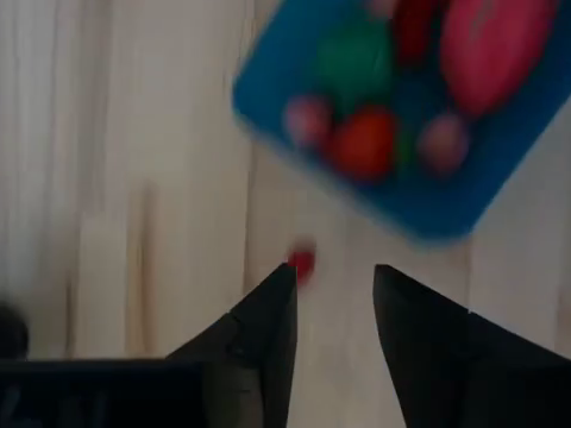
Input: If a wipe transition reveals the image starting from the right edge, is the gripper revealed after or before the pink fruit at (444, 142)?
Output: after
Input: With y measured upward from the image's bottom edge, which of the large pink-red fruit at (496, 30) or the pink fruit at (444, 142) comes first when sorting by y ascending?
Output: the pink fruit
